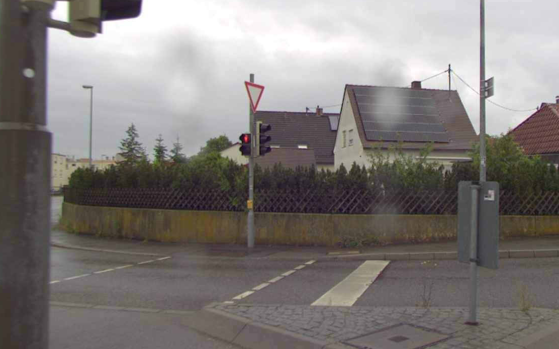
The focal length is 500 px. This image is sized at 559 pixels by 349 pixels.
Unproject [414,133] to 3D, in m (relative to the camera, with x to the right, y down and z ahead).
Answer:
(9.74, -2.81, 35.51)

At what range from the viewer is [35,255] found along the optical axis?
1244 cm

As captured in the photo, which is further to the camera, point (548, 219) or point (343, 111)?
point (343, 111)

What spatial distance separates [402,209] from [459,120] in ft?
88.8

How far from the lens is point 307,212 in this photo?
12677 mm

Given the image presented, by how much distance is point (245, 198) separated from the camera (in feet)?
44.2

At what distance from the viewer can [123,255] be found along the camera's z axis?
1201 centimetres

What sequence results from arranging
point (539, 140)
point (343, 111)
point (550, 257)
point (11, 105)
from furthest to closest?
point (343, 111) → point (539, 140) → point (550, 257) → point (11, 105)

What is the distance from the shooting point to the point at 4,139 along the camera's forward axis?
2340 mm

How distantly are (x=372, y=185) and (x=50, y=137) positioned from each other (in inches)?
421

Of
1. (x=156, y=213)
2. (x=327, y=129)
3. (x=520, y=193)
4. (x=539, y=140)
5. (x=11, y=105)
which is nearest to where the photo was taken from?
(x=11, y=105)

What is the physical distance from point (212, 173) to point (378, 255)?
5.88m

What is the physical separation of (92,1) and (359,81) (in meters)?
35.8

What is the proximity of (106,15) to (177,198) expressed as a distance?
39.4ft

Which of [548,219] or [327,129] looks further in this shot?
[327,129]

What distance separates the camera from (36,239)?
16312mm

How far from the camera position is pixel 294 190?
13.1m

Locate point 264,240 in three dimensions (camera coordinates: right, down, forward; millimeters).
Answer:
(-379, 1655, 13127)

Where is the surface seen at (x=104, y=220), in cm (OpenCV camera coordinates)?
(-563, 145, 1656)

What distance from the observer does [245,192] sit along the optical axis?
13484mm

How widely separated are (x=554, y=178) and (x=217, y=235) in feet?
28.9

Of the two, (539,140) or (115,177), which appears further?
(539,140)

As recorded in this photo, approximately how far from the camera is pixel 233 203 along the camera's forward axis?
44.4ft
